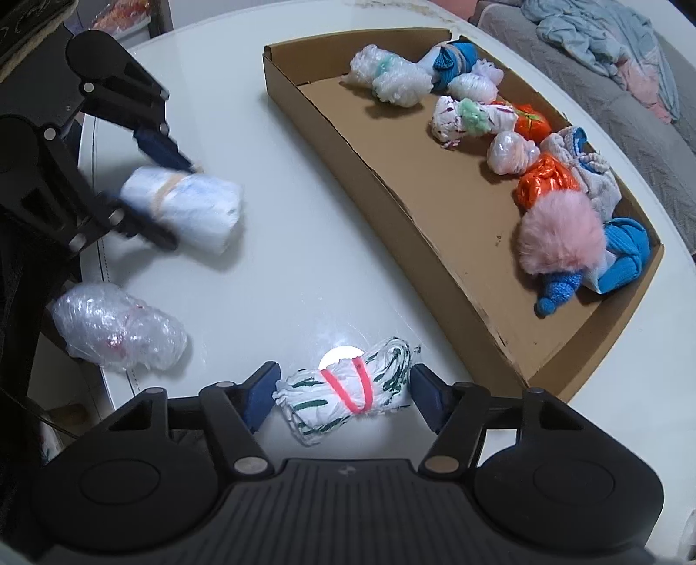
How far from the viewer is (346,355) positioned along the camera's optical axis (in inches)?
6.04

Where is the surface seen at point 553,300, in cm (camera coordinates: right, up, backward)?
(11.8, 0.1, -15.7)

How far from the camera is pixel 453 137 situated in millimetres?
194

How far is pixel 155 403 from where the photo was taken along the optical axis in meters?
0.075

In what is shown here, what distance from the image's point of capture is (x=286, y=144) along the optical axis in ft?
0.649

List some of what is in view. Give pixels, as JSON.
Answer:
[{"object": "cardboard tray", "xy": [391, 182]}]

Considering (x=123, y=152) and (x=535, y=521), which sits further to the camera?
(x=123, y=152)

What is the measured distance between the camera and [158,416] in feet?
0.225

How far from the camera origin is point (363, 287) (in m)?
0.166

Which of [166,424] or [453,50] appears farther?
[453,50]

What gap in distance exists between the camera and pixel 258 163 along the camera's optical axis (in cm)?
19.0

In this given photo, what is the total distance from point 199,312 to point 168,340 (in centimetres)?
2.8

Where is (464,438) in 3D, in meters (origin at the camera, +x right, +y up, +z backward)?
(0.027, -0.031, -0.066)

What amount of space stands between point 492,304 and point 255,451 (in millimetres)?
148

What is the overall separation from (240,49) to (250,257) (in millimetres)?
265

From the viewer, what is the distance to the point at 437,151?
0.201 meters

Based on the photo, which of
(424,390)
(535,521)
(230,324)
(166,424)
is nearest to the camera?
(535,521)

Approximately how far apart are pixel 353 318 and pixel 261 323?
46mm
